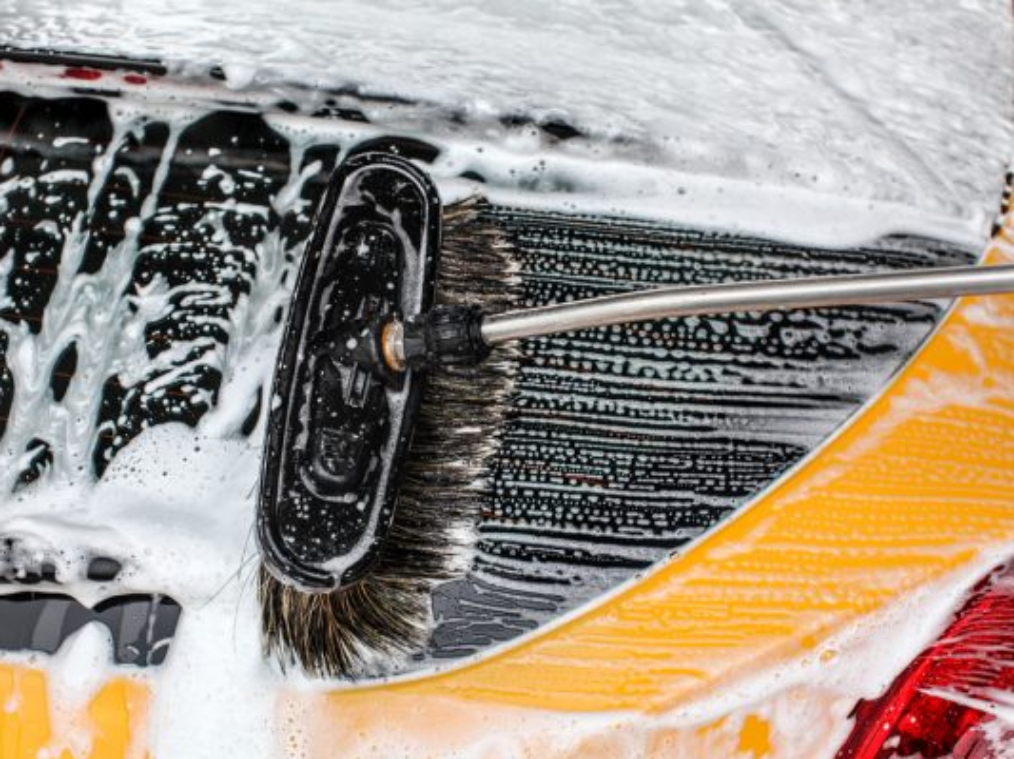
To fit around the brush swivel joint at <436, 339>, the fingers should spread 0.031 meters.
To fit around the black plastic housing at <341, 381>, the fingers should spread 0.081 meters.
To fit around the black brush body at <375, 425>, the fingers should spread 0.128 meters.
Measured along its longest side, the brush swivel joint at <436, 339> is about 0.054 meters.
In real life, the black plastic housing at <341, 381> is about 0.251 meters long.
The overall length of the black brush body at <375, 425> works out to 0.291 meters.
